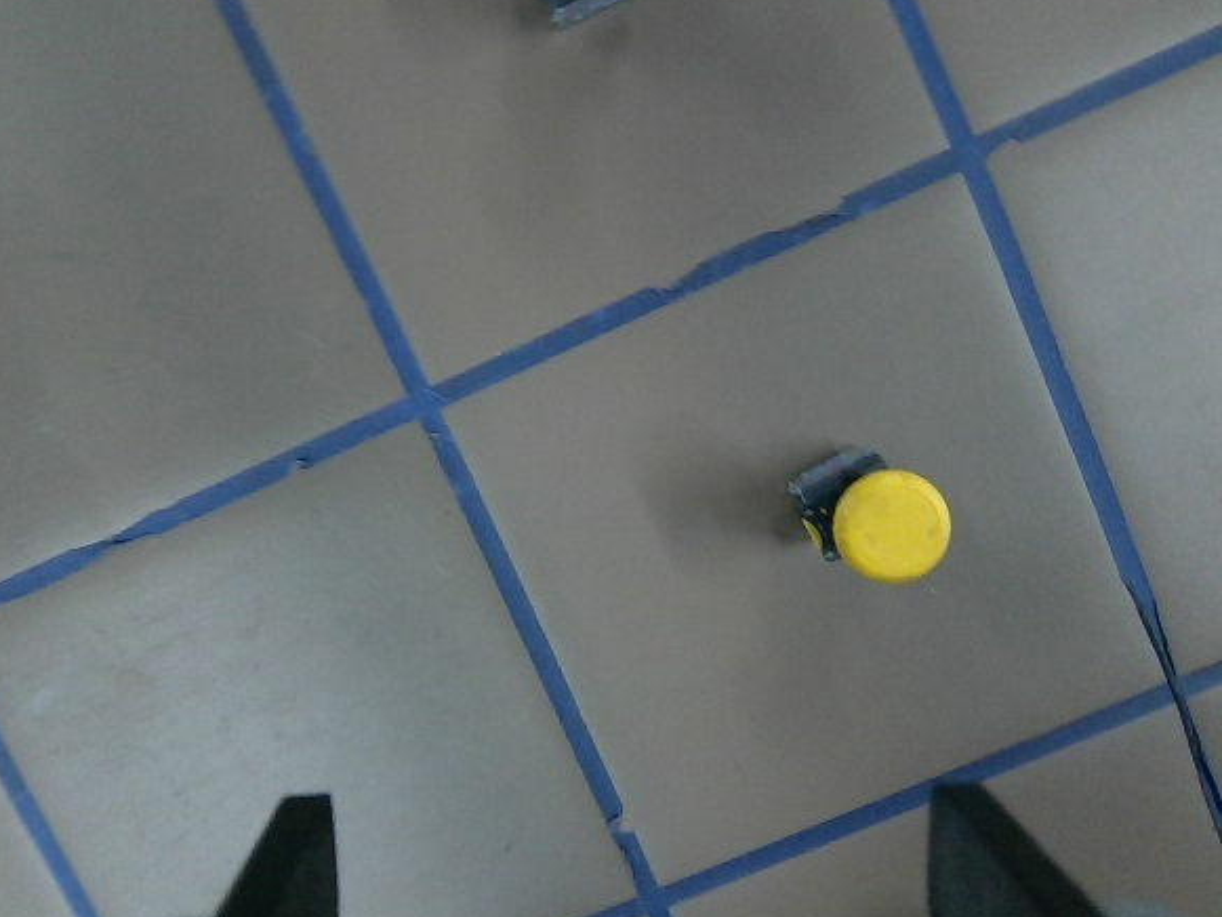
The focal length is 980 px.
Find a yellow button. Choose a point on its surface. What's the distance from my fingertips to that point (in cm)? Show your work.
Where the fingertips would meet: at (625, 808), depth: about 16.0 cm
Yellow button: at (892, 520), depth: about 33.0 cm
Ahead = object depth - fingertip depth = 33.0 - 16.0 = 17.0 cm
Right of the fingertips: about 10.3 cm
Down from the fingertips: about -3.6 cm
Total distance = sqrt(ahead^2 + right^2 + down^2) = sqrt(17.0^2 + 10.3^2 + (-3.6)^2) = 20.2 cm
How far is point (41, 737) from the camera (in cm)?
42.7
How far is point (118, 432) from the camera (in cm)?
41.0
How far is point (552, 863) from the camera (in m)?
0.428
